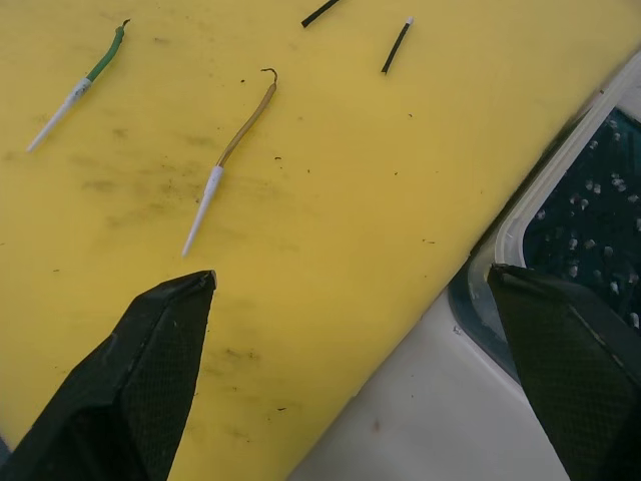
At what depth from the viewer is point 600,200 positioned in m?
0.220

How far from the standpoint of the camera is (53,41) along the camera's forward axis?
7.69 inches

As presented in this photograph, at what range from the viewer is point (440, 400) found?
177 millimetres

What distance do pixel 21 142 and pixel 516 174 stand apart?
24.8 centimetres

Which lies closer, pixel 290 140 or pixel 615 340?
pixel 615 340

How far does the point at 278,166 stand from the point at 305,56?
7.6 centimetres

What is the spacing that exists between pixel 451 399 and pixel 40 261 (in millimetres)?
186

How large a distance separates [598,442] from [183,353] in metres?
0.077

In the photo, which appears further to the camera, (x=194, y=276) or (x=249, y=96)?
(x=249, y=96)

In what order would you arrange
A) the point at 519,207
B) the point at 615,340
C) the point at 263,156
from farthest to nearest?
the point at 263,156 → the point at 519,207 → the point at 615,340

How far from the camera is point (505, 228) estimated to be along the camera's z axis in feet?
0.532

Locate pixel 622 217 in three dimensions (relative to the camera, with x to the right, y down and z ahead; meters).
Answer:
(0.171, -0.012, 0.217)

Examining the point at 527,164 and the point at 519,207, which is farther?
the point at 527,164

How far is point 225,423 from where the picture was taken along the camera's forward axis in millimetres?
147

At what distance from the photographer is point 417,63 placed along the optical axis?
0.235 m

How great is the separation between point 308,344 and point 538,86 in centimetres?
22.1

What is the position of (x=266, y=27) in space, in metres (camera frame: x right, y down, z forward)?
(-0.031, -0.122, 0.224)

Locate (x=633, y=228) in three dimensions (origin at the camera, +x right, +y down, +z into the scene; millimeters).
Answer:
(175, -5, 215)

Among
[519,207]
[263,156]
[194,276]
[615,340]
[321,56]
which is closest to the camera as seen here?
[615,340]

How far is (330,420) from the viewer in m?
0.155

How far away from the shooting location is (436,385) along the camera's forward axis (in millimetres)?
178

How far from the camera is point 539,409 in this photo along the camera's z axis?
79 mm

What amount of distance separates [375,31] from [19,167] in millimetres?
204
